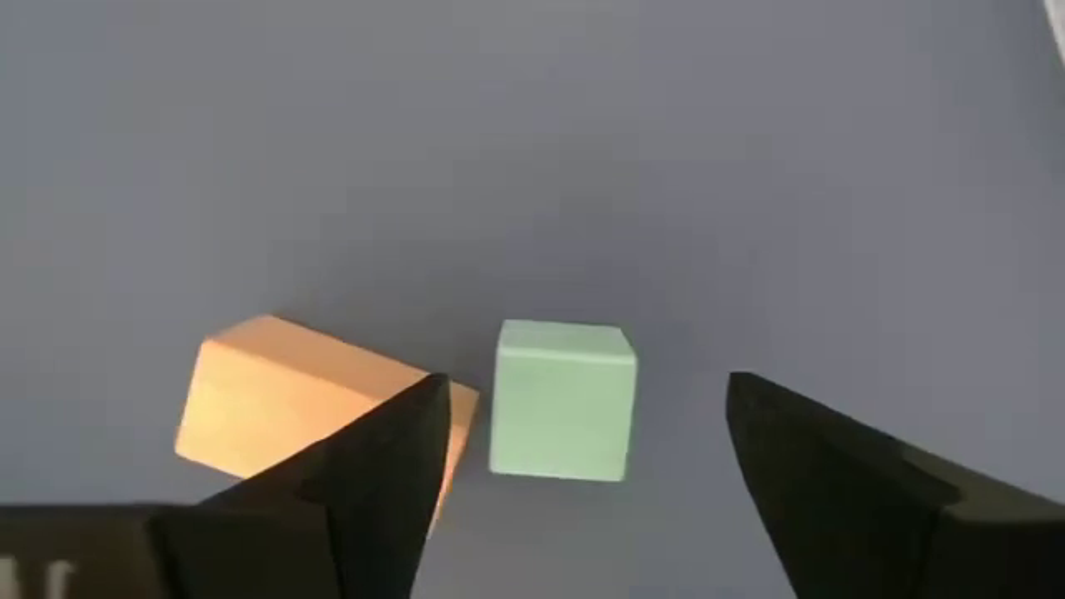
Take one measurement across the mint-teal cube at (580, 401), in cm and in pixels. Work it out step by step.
Physical size ≈ 2.9 cm
Opposite edges: (492, 395), (633, 405)
Size in pixels = √((633 − 492)² + (405 − 395)²) = 141 px
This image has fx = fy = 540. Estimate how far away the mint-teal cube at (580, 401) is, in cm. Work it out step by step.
Distance = focal length × physical size / size in pixels = 540 × 2.9 / 141 = 11.1 cm
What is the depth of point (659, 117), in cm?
12.9
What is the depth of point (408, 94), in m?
0.129
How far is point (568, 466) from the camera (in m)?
0.112
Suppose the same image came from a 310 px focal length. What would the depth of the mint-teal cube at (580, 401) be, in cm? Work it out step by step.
Distance = focal length × physical size / size in pixels = 310 × 2.9 / 141 = 6.4 cm
